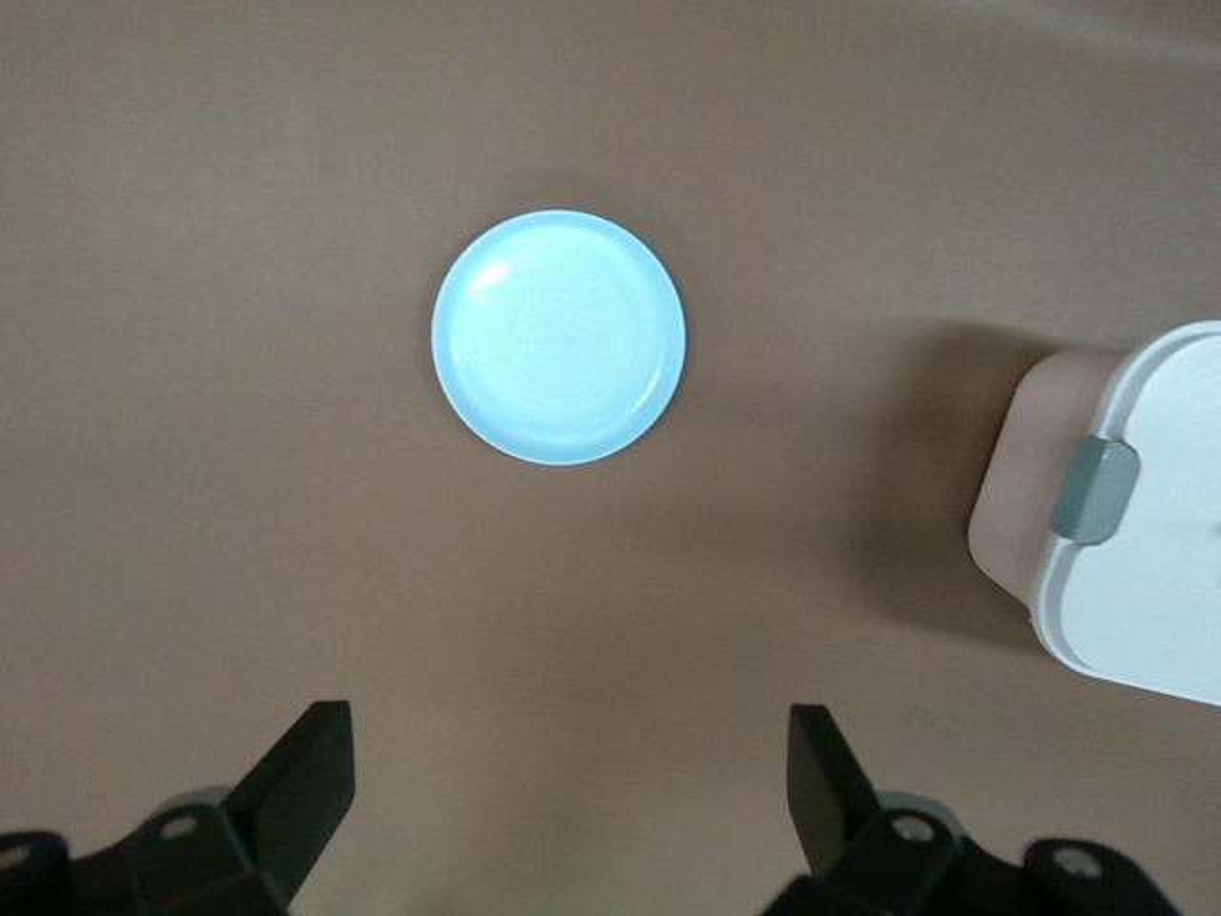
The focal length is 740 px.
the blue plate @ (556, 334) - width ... 18.8 centimetres.
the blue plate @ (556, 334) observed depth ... 55.7 centimetres.
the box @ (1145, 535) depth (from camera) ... 46.4 centimetres.
